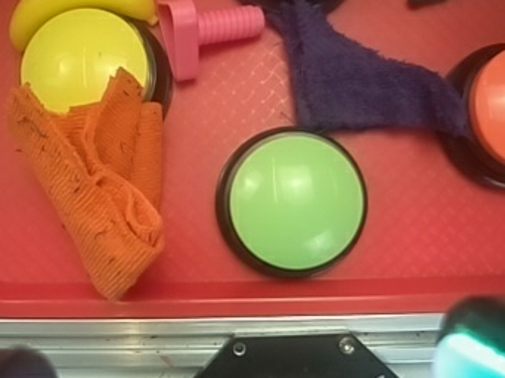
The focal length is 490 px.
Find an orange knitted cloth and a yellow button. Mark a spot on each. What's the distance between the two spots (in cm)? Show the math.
Orange knitted cloth: at (99, 174), depth ≈ 21.4 cm
Yellow button: at (84, 56), depth ≈ 25.3 cm
Offset in the image plane ≈ 6.8 cm
Depth offset = 25.3 − 21.4 = 3.9 cm
Straight-line distance = √(offset in the image plane² + depth offset²) = √(6.8² + 3.9²) = 7.8 cm
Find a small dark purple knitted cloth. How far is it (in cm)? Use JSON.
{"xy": [356, 80], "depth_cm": 27.6}
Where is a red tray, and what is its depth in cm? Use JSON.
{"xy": [423, 257], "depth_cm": 28.8}
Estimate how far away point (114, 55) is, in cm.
25.5
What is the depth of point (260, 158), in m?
0.258
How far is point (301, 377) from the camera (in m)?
0.265
